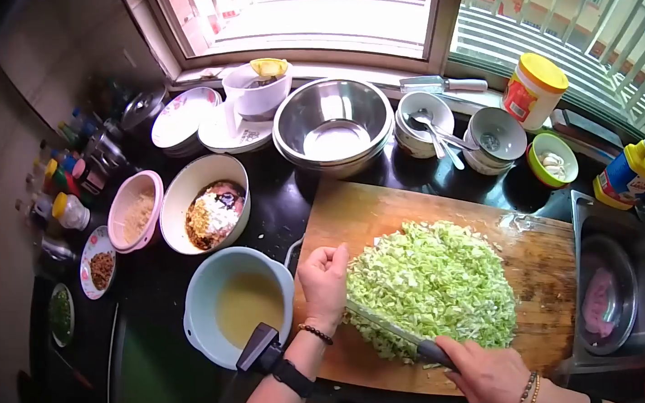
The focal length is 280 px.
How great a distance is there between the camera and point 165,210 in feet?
1.658

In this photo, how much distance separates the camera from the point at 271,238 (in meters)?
0.529

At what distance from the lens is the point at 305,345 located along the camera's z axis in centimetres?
29.2

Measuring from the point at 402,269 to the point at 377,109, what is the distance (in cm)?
29.9

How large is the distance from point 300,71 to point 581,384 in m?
0.883

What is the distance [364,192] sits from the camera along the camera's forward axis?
522 mm

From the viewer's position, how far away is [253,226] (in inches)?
21.15

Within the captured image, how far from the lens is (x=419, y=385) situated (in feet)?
1.146

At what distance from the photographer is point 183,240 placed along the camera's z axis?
518mm

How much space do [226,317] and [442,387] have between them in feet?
1.327

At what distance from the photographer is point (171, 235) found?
0.494 m

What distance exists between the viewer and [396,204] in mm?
498

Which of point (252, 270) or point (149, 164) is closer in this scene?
point (252, 270)

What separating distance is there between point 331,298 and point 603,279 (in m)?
0.824

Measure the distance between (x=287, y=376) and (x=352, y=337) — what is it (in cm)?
16.8

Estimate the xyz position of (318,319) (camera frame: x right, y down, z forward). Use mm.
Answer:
(-9, 140, 312)

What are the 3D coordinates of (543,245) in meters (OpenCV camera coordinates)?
(0.421, 0.075, 0.406)

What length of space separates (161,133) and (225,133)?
0.691ft

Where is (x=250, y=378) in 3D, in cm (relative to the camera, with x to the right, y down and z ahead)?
(-10.0, 21.4, 28.8)
